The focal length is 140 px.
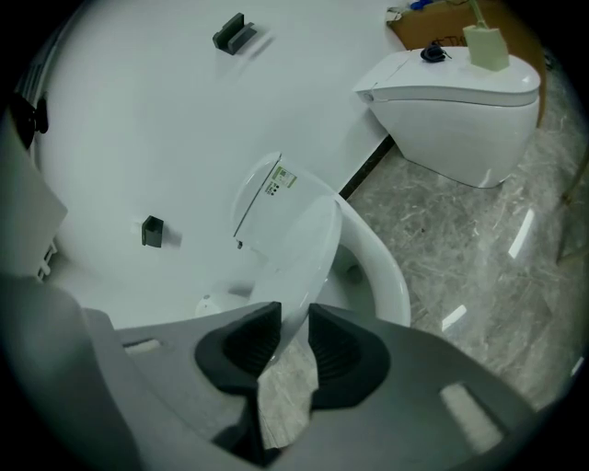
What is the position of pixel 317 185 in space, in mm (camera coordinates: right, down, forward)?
(77, -171, 465)

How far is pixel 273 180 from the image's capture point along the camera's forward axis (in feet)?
1.493

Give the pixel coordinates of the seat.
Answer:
(391,277)

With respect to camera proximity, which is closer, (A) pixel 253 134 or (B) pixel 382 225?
(A) pixel 253 134

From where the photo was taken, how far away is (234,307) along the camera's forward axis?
3.073 ft

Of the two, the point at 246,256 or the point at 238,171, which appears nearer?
the point at 238,171

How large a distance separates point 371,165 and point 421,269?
71.8 centimetres

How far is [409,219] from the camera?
57.5 centimetres

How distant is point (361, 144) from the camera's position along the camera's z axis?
2.385 feet

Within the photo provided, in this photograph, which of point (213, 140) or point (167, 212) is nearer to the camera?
point (213, 140)

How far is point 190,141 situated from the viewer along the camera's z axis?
1.653 feet

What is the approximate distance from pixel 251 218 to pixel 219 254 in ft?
2.104

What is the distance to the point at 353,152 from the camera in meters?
0.750

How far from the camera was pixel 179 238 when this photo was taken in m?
0.798

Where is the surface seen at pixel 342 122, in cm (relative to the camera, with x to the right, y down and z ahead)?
(26.0, -62.0, 62.8)

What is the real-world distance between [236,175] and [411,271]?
97.3 centimetres

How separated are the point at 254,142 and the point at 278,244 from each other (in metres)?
0.520

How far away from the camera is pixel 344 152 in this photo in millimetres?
739
